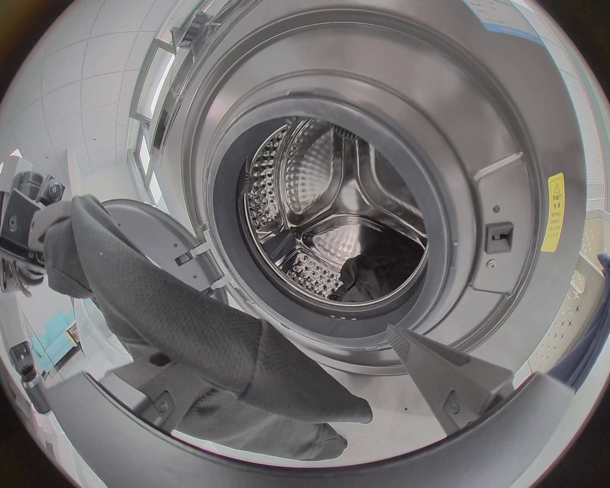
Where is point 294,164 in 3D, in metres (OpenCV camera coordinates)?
(-0.031, -0.233, 0.459)

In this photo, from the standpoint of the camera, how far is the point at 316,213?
48.2cm

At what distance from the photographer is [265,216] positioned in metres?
0.50

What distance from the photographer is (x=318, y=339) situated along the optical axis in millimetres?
242

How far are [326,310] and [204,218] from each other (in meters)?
0.28

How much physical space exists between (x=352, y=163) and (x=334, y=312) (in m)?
0.33

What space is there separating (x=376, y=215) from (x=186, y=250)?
0.42 metres

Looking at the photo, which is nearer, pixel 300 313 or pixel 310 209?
pixel 300 313

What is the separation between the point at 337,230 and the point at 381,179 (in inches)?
7.49

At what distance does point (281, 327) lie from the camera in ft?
0.99

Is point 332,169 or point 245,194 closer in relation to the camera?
point 245,194

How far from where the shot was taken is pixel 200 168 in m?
0.21

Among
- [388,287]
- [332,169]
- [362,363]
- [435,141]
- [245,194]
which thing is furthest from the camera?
[332,169]

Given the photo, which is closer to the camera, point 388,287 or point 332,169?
point 388,287

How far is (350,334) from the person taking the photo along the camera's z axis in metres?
0.22

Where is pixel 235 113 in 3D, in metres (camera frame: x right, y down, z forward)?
(-0.073, -0.135, 0.136)

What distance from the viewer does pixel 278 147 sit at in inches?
16.91

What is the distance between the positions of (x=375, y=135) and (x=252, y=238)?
28.9cm

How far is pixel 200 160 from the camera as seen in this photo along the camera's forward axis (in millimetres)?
201

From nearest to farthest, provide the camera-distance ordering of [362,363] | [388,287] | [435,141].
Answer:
[435,141] → [362,363] → [388,287]

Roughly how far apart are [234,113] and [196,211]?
0.672 feet

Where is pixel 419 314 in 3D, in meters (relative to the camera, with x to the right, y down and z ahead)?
(0.108, 0.067, 0.129)

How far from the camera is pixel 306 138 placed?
406mm
